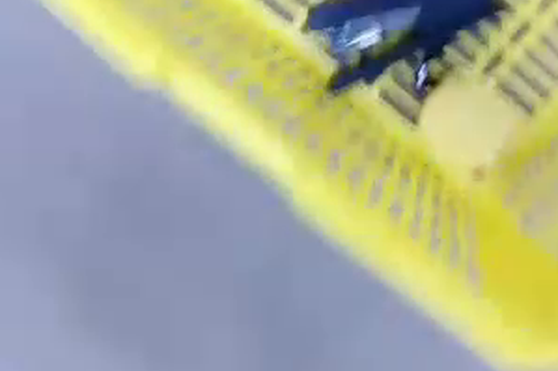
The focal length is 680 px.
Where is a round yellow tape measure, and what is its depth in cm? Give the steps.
Pixel: (467, 123)
Edges: (433, 93), (499, 153)
Size in the image = sqrt((499 - 433)**2 + (153 - 93)**2) = 89 px
Physical size ~ 5.8 cm
Distance from the camera = focal length * physical size / size in the image = 680 * 5.8 / 89 = 44.3 cm
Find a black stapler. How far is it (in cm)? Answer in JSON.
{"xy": [402, 15], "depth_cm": 38.5}
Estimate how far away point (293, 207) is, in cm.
45.8
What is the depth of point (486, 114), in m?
0.43
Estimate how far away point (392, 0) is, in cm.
37.8
